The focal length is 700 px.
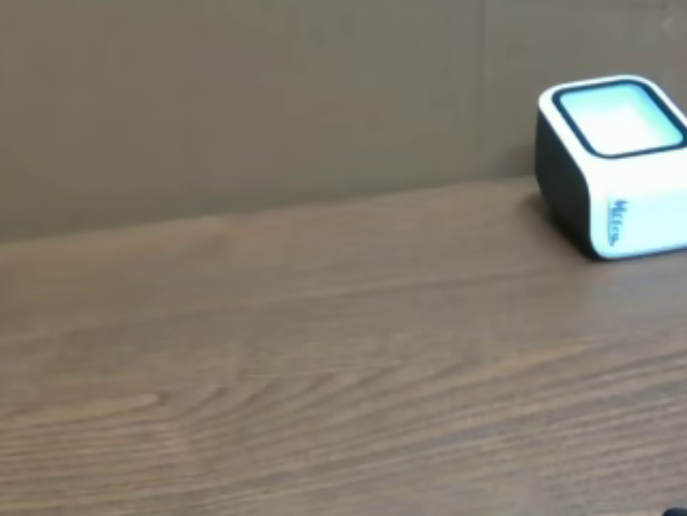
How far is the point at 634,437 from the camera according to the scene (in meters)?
0.343

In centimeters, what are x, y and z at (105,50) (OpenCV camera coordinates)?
(-20.2, -17.6, 58.1)

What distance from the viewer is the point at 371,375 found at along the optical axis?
0.400 metres

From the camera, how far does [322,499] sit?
318 millimetres

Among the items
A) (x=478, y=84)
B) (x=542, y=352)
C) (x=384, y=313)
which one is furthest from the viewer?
(x=478, y=84)

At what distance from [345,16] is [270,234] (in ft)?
0.612

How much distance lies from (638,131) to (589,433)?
0.802ft

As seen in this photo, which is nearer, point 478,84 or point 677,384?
point 677,384

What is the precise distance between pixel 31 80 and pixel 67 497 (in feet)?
1.321

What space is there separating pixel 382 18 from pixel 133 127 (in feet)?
0.762

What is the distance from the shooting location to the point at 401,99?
61.1 cm

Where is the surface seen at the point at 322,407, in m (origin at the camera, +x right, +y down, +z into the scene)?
(-0.013, 0.082, 0.377)

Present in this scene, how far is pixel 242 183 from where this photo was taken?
2.096 feet

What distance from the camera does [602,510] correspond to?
30.4cm

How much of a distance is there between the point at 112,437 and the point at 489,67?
1.401 ft

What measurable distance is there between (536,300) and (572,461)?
0.143m

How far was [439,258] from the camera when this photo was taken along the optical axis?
52.0 cm

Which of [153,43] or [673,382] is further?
[153,43]

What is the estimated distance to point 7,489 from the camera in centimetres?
33.5

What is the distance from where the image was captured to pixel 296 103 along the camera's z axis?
609 millimetres

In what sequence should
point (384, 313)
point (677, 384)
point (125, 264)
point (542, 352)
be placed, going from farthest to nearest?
point (125, 264) → point (384, 313) → point (542, 352) → point (677, 384)

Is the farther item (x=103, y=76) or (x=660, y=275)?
(x=103, y=76)

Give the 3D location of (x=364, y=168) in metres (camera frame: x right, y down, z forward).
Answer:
(0.017, -0.080, 0.637)
